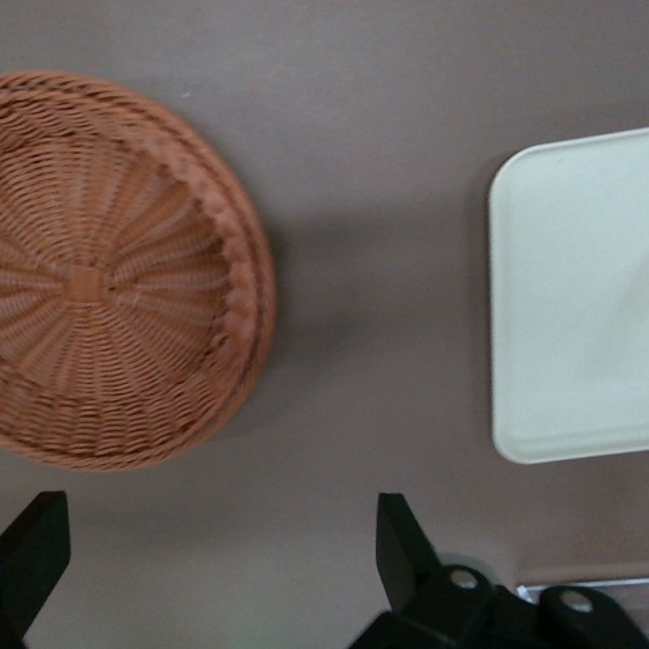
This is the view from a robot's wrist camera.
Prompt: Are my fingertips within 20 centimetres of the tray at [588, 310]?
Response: No

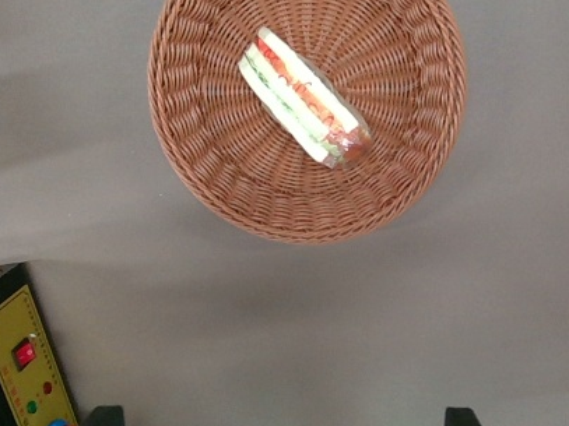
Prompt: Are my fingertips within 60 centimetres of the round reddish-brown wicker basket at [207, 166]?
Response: Yes

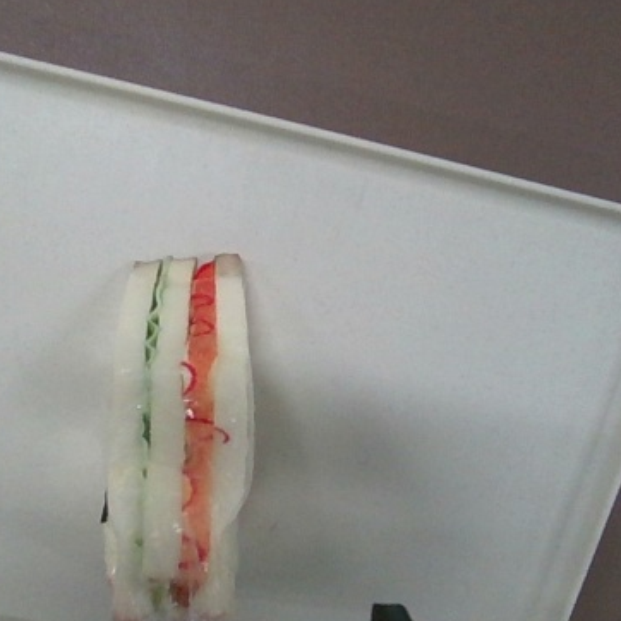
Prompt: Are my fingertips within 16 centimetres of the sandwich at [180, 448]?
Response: Yes

